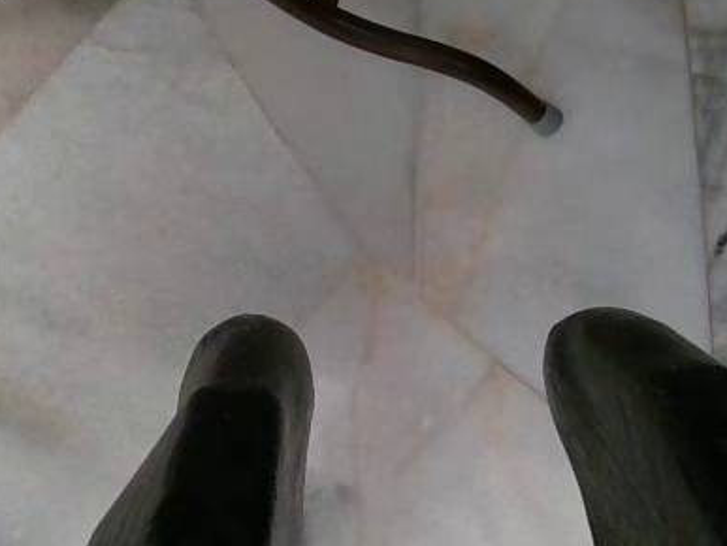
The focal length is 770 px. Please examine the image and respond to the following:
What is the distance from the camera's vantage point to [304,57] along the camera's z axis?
2.256 ft

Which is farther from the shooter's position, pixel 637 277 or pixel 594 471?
pixel 637 277

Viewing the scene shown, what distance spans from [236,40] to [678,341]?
65.3 cm

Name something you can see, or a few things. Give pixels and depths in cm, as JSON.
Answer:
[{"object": "tiled floor", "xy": [151, 166], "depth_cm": 66.4}]

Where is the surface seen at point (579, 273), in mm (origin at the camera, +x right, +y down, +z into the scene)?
(187, 2, 670)

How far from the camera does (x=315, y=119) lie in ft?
2.23

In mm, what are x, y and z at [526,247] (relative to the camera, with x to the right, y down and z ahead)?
(142, -21, 671)

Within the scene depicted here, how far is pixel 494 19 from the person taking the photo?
2.323 ft

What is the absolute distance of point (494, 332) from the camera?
2.153 ft

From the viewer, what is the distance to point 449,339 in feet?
2.14

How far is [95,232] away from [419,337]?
0.30m

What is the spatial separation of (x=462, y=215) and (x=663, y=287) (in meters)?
0.19

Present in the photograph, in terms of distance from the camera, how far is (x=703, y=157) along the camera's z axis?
0.70m

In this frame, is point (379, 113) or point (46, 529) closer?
point (46, 529)

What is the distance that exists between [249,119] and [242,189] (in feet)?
0.21

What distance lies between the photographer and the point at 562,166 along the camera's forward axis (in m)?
0.69

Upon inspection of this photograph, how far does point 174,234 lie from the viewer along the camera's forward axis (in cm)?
65.5
